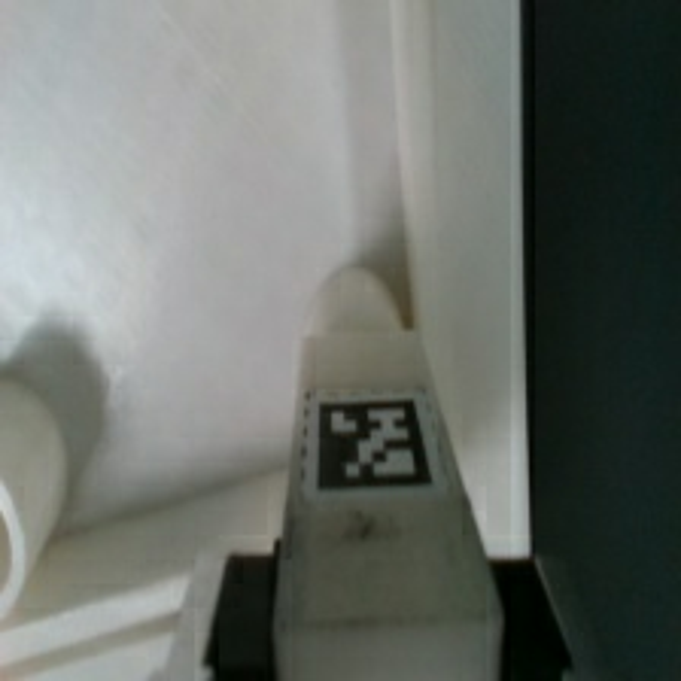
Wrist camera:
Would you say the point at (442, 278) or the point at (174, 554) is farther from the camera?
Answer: the point at (174, 554)
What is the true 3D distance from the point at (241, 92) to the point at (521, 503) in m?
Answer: 0.104 m
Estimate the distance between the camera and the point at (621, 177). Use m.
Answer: 0.148 m
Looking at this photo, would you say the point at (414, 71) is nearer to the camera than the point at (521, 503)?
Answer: yes
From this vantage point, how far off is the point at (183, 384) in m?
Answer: 0.156 m
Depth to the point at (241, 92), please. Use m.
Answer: 0.138 m
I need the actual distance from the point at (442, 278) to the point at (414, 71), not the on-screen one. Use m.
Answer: 0.030 m
